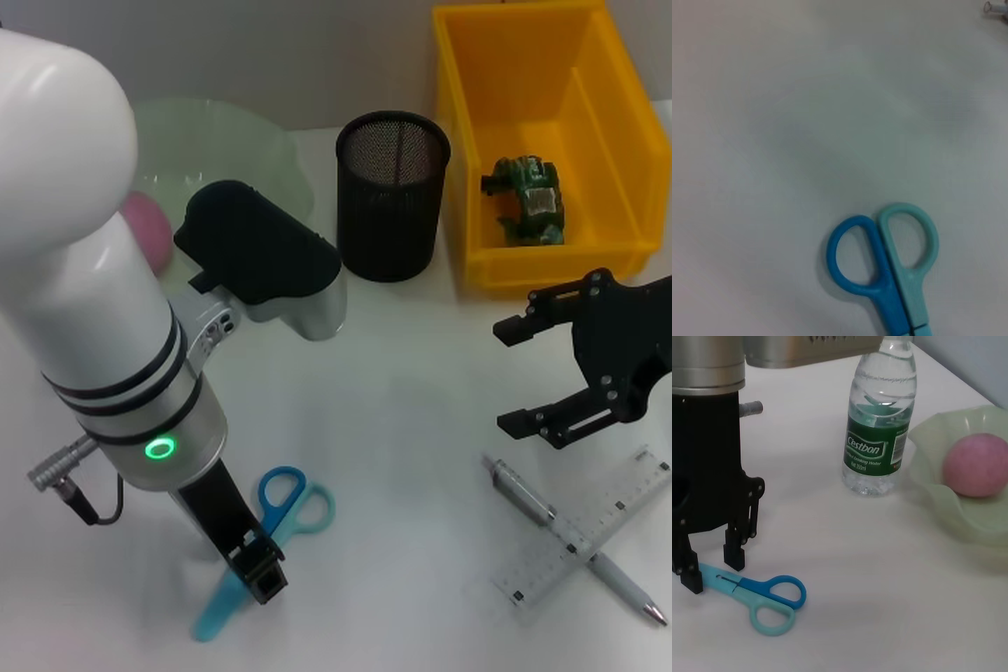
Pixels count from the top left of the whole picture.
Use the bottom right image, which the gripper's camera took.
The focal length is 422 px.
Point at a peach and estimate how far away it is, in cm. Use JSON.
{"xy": [978, 465], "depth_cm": 41.1}
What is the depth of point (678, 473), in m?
0.274
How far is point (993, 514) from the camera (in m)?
0.424
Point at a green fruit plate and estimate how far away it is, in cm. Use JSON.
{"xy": [952, 512], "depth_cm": 37.8}
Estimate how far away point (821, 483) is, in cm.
46.4
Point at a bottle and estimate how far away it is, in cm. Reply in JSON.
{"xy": [878, 427], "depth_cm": 39.2}
